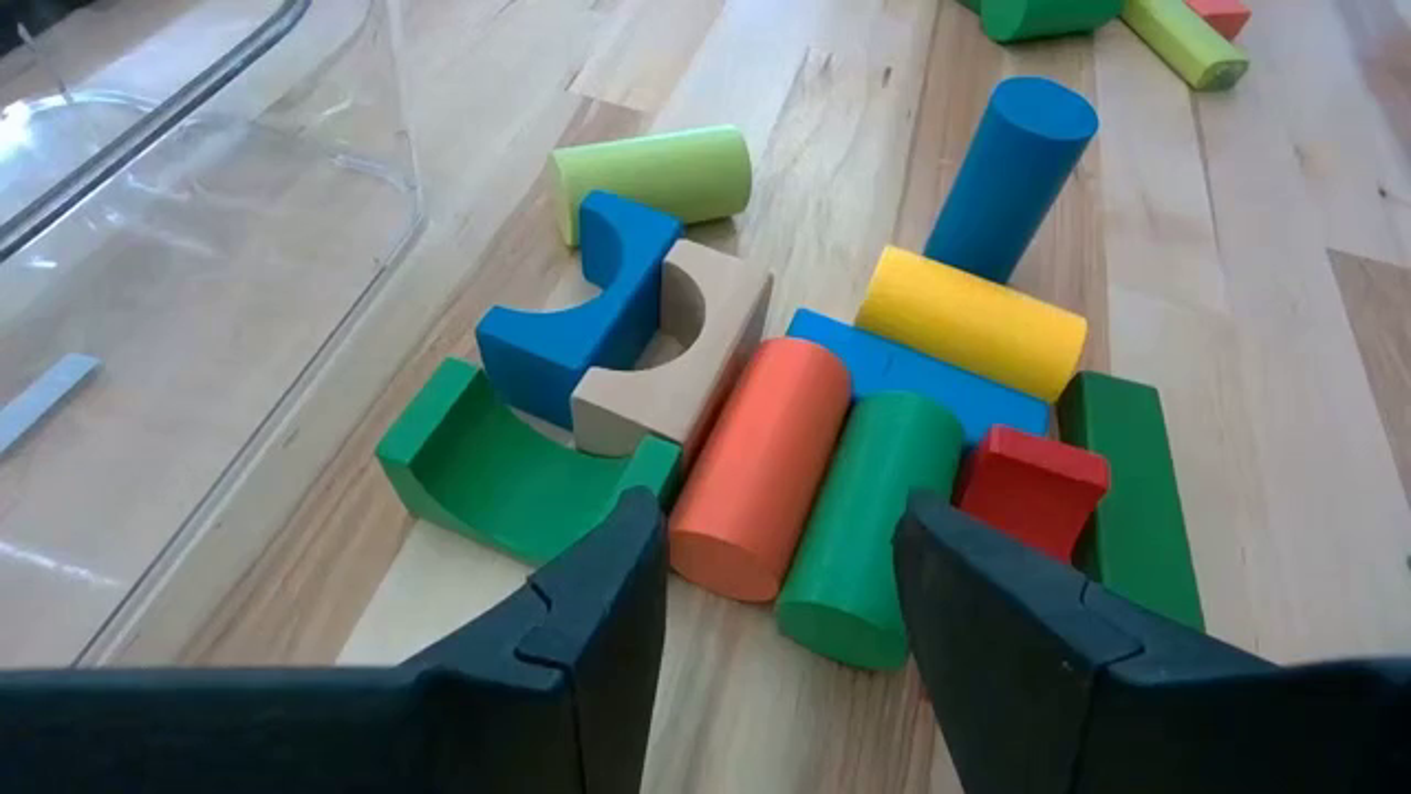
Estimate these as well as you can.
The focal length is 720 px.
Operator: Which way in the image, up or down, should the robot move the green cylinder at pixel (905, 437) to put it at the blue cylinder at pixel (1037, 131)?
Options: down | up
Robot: up
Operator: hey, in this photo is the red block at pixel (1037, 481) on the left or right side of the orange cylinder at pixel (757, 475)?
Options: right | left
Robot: right
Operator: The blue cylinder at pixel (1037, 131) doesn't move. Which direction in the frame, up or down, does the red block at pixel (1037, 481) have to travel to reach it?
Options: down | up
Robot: up
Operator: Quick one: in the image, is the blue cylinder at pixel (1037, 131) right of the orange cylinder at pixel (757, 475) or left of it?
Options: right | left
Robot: right
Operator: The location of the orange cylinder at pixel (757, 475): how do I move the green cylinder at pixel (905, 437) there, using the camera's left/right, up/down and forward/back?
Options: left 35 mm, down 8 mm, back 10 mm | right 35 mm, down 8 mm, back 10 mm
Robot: left 35 mm, down 8 mm, back 10 mm
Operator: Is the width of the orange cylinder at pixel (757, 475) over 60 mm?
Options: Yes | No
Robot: No
